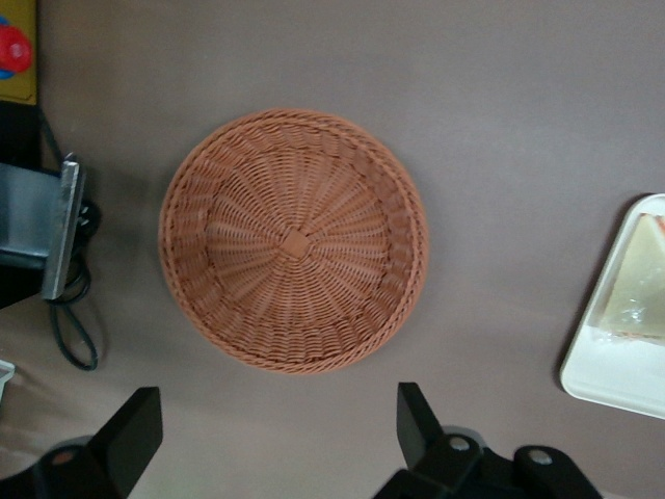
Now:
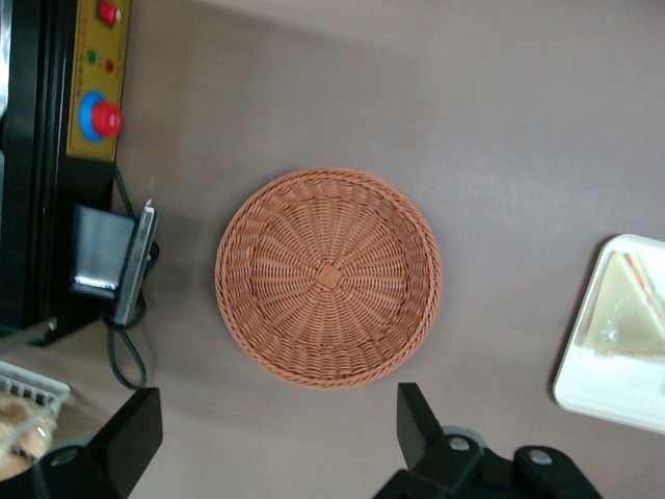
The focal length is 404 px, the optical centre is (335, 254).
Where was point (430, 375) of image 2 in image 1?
[418, 359]
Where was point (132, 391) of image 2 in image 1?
[83, 371]
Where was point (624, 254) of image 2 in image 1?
[657, 217]
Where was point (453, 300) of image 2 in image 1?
[445, 272]
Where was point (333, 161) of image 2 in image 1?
[299, 104]
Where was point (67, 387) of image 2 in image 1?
[12, 366]
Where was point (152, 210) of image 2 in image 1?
[75, 165]
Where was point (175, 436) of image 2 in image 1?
hidden
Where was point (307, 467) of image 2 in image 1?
[279, 454]
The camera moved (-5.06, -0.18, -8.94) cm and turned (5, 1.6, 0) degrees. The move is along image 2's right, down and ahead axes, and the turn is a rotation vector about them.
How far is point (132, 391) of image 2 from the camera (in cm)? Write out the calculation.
Same point in image 1: (83, 371)
Lens distortion: small
With the camera's turn undone = (83, 371) rotated by (-5, -1.6, 0) degrees = (59, 413)
Disparity in x = 59 − 132 = -73 px
Pixels from centre = 59 − 335 = -276 px
Depth = (focal length × move right − pixels from centre × move ahead) / disparity = (404 × (-5.06) − (-276) × (-8.94)) / (-73) = (-2044.24 − 2467.44) / (-73) = -4511.68 / (-73) = 61.8 cm
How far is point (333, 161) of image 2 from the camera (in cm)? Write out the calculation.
Same point in image 1: (299, 104)
Lens distortion: small
With the camera's turn undone = (299, 104) rotated by (-5, -1.6, 0) degrees = (289, 143)
Disparity in x = 289 − 333 = -44 px
Pixels from centre = 289 − 335 = -46 px
Depth = (focal length × move right − pixels from centre × move ahead) / disparity = (404 × (-5.06) − (-46) × (-8.94)) / (-44) = (-2044.24 − 411.24) / (-44) = -2455.48 / (-44) = 55.8 cm
